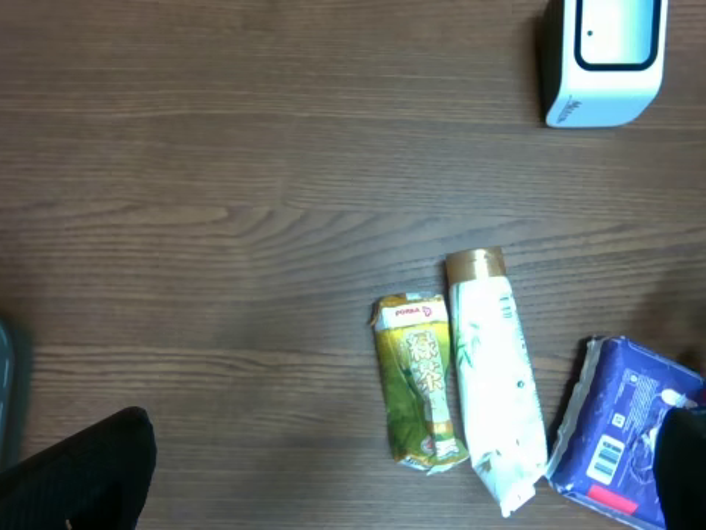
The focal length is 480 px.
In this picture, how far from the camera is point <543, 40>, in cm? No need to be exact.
around 43 cm
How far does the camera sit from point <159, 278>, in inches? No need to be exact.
around 17 in
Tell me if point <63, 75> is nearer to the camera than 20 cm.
no
